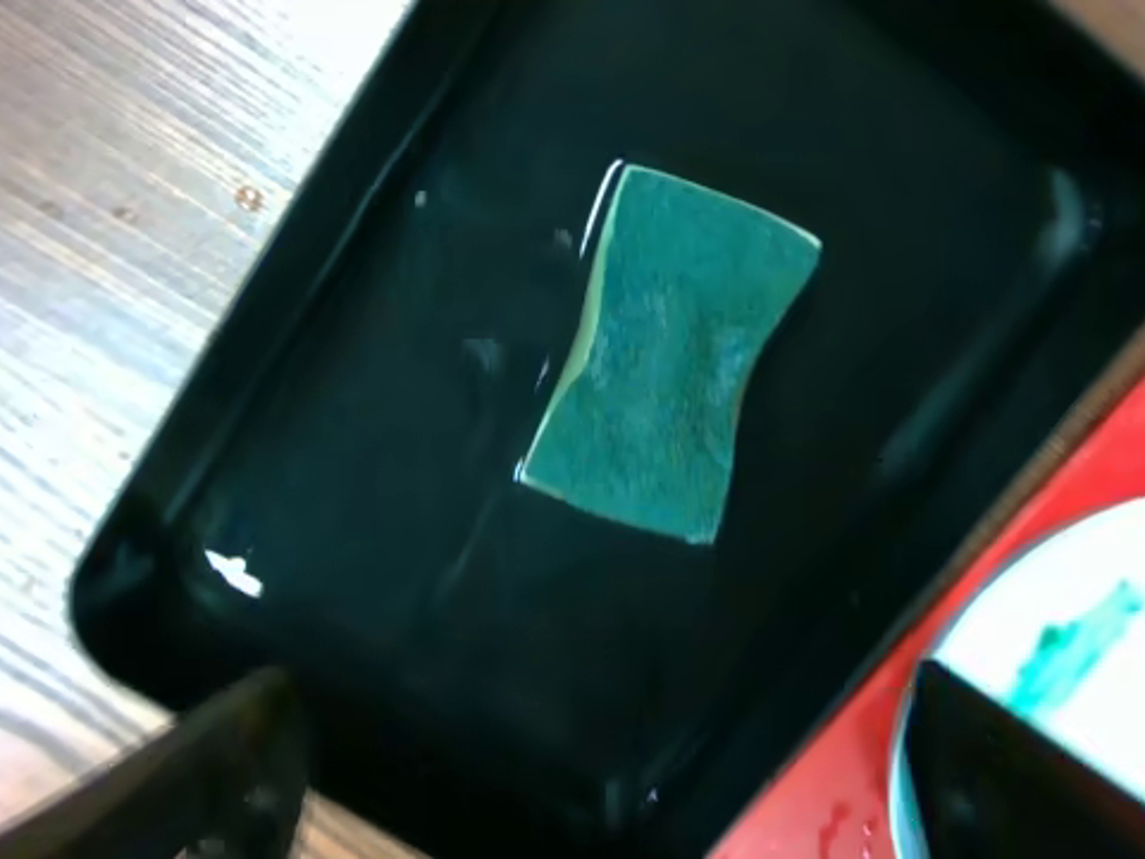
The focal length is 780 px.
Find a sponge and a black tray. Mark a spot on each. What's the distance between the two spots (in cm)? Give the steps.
Sponge: pixel (704, 263), depth ≈ 19.5 cm
Black tray: pixel (571, 671), depth ≈ 24.7 cm
Difference in the image plane ≈ 12.4 cm
Depth difference = 24.7 − 19.5 = 5.2 cm
Distance = √(difference in the image plane² + depth difference²) = √(12.4² + 5.2²) = 13.4 cm
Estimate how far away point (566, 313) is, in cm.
22.4
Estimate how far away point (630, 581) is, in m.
0.24
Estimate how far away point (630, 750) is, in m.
0.25
